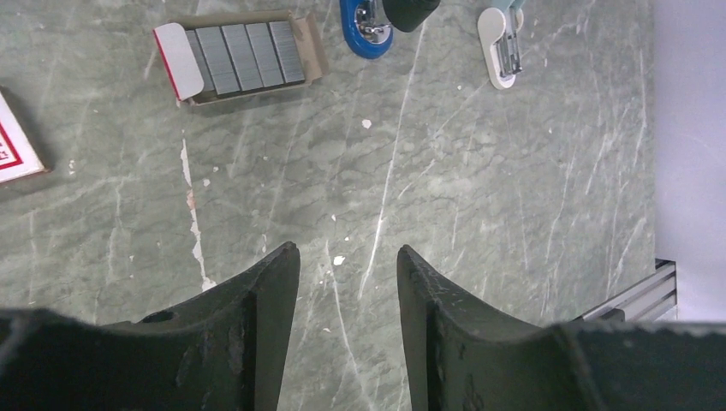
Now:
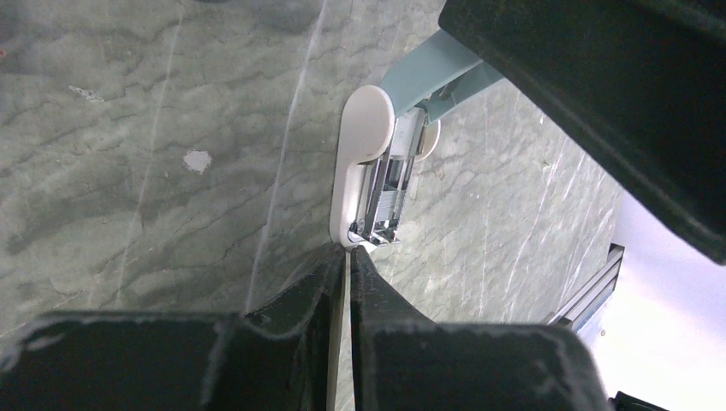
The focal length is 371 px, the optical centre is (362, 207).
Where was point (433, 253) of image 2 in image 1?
[483, 205]
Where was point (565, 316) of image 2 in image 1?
[618, 307]
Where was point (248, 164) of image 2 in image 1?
[385, 128]
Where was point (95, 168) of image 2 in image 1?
[334, 120]
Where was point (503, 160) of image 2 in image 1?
[525, 153]
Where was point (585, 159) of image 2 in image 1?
[599, 166]
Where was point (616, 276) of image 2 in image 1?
[675, 292]
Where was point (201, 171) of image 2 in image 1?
[367, 128]
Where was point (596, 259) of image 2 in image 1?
[641, 263]
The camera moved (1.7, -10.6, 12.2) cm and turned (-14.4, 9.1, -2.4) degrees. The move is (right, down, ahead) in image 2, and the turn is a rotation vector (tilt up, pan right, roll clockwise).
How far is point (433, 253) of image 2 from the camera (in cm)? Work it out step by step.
Same point in image 1: (483, 205)
Lens distortion: small
With the camera's turn undone = (483, 205) rotated by (14.4, -9.1, 2.4) degrees = (425, 115)
Shift in y = 115 − 253 = -138 px
Pixels from centre = 115 − 207 = -92 px
Depth = (focal length × move down − pixels from centre × move ahead) / shift = (371 × (-10.6) − (-92) × 12.2) / (-138) = (-3932.6 − (-1122.4)) / (-138) = -2810.2 / (-138) = 20.4 cm
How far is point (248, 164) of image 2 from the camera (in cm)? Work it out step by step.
Same point in image 1: (385, 128)
Lens distortion: small
With the camera's turn undone = (385, 128) rotated by (14.4, -9.1, 2.4) degrees = (331, 22)
Shift in y = 22 − 164 = -142 px
Pixels from centre = 22 − 207 = -185 px
Depth = (focal length × move down − pixels from centre × move ahead) / shift = (371 × (-10.6) − (-185) × 12.2) / (-142) = (-3932.6 − (-2257)) / (-142) = -1675.6 / (-142) = 11.8 cm
